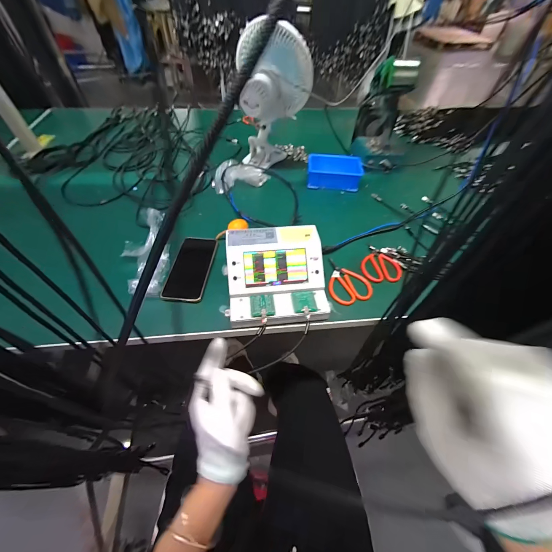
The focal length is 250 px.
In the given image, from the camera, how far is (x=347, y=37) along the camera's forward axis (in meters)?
1.282

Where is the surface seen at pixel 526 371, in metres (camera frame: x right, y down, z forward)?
(0.125, 0.048, 0.126)

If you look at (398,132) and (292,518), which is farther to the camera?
(398,132)

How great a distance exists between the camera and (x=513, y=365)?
128 mm

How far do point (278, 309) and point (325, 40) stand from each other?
61.62 inches

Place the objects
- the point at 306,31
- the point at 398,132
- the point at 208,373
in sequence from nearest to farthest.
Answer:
the point at 208,373, the point at 398,132, the point at 306,31

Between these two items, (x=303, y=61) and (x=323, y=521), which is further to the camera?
(x=303, y=61)

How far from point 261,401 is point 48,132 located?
120.3cm

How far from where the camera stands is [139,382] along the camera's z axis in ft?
2.239

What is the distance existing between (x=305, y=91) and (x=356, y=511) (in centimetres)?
91.6

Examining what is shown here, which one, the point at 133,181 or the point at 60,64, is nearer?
the point at 133,181

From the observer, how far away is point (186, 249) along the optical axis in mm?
553

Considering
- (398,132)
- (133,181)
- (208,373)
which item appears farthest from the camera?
(398,132)

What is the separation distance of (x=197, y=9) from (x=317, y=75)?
665 millimetres

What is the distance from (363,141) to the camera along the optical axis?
0.795 metres

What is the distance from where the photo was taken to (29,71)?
95.8 centimetres

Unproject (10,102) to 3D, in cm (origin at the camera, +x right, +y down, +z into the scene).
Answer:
(-68.5, -44.8, 64.7)

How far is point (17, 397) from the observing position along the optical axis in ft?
1.322

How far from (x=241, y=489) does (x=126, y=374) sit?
15.18 inches

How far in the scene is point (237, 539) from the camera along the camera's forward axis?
0.395 metres

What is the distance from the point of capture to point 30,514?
3.170 feet

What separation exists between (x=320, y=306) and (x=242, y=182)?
43.3cm

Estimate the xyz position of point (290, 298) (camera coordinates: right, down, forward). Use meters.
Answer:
(0.025, 0.040, 0.440)
